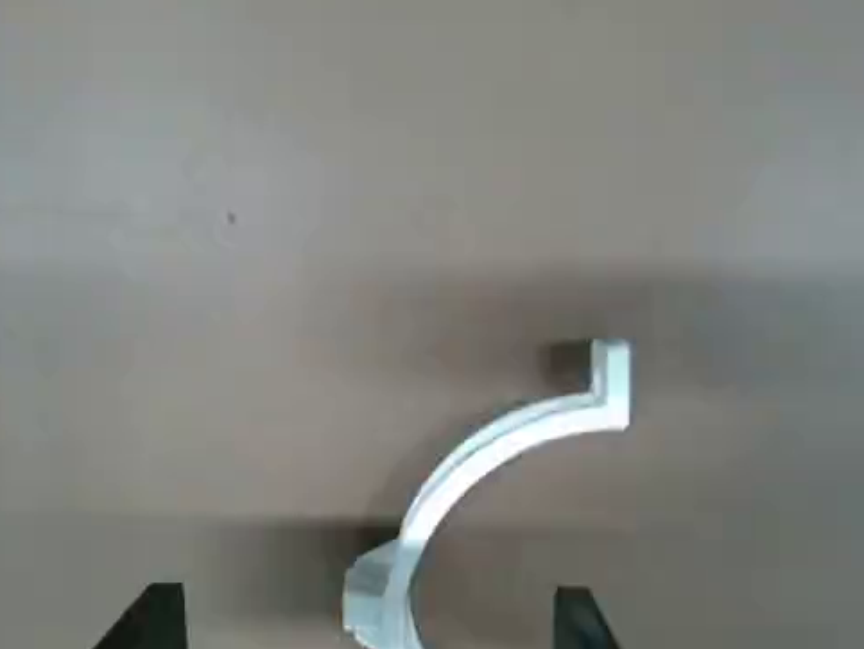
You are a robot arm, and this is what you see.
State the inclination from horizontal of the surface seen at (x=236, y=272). 0 deg
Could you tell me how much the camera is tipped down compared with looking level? 86 deg
